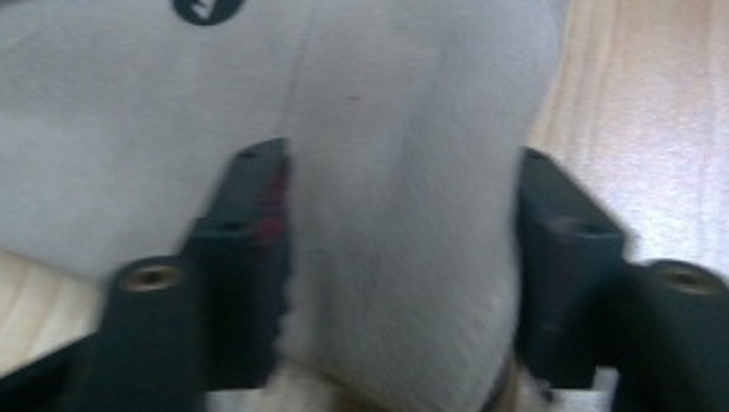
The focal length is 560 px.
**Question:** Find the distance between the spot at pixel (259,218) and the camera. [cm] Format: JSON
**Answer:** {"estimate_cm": 7.4}

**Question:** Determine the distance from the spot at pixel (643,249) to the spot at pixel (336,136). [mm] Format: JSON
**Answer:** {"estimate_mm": 62}

